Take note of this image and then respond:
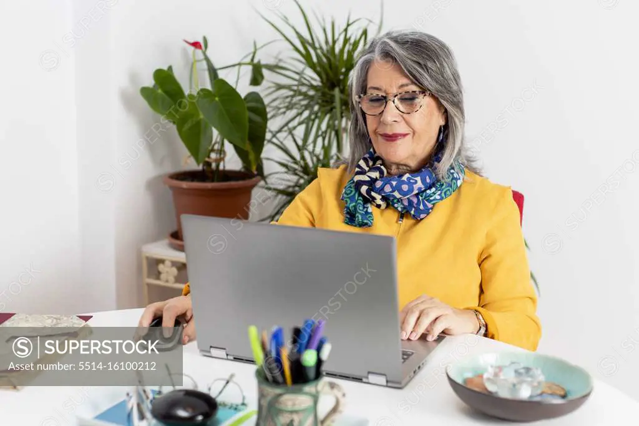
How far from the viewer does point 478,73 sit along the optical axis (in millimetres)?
2838

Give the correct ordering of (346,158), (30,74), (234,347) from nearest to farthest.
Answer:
1. (234,347)
2. (346,158)
3. (30,74)

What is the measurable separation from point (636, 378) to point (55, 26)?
8.32 feet

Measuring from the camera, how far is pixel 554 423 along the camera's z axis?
111 centimetres

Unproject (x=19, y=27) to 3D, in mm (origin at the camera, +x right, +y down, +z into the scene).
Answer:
(-1016, -629, 2459)

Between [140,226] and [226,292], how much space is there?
184 cm

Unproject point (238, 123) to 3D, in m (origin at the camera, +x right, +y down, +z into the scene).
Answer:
(-0.30, -0.33, 2.70)

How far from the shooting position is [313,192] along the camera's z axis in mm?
1999

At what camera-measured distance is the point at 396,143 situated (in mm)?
1843

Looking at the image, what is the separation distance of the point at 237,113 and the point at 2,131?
2.65 feet

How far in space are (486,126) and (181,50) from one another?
4.26 feet

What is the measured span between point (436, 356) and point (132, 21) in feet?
6.43

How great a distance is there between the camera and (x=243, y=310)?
1.24m

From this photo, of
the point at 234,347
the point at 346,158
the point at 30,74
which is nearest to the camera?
the point at 234,347

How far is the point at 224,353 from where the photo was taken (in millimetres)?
1322

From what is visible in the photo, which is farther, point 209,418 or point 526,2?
point 526,2

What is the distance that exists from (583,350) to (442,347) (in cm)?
165

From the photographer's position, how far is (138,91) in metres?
2.86

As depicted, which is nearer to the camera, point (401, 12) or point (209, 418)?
point (209, 418)

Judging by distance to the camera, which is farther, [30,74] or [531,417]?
[30,74]

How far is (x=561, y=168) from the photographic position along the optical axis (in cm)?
276

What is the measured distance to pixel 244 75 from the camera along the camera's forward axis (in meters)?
3.29

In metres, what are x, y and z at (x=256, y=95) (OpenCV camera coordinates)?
(-0.24, -0.46, 2.84)
